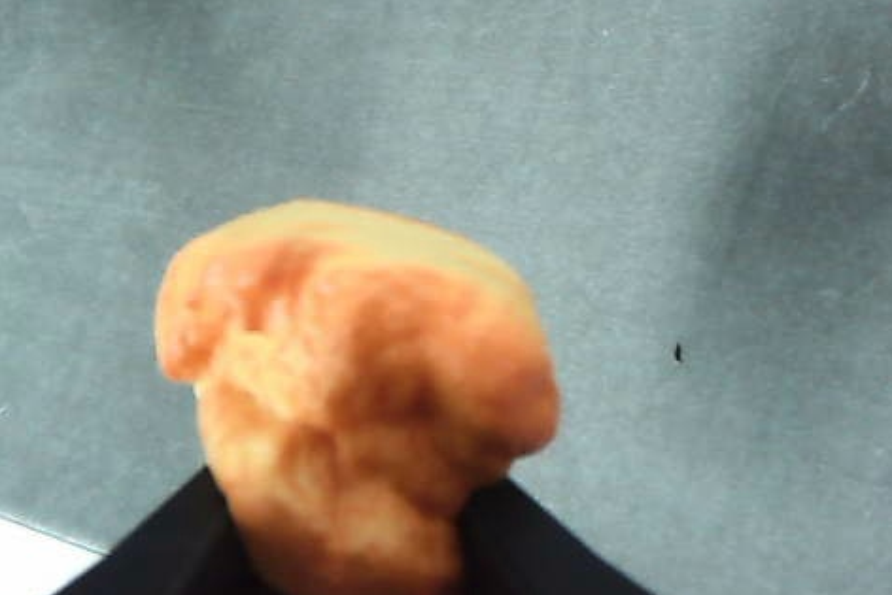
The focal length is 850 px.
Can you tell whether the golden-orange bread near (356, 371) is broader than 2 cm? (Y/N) Y
